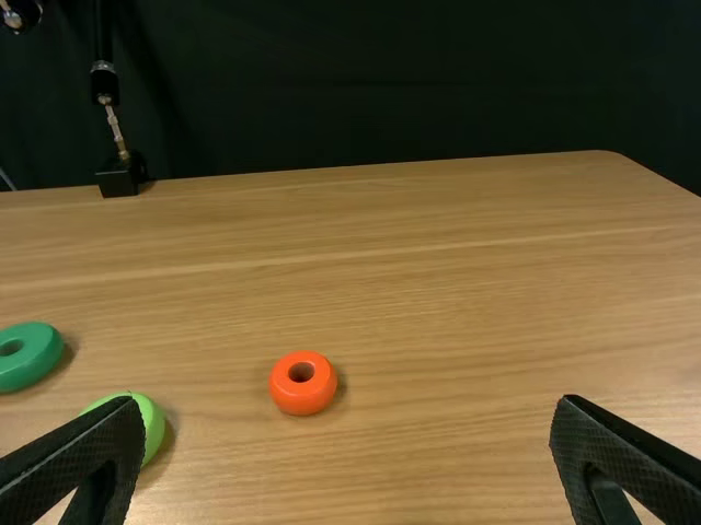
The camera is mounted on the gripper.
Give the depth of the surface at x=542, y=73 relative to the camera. ~64.2 cm
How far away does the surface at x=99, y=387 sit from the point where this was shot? ~29.2 cm
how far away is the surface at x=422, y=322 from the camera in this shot ~33.7 cm
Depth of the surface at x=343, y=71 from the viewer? ~61.9 cm
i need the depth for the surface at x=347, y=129 ~66.3 cm
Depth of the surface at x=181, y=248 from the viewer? ~44.1 cm
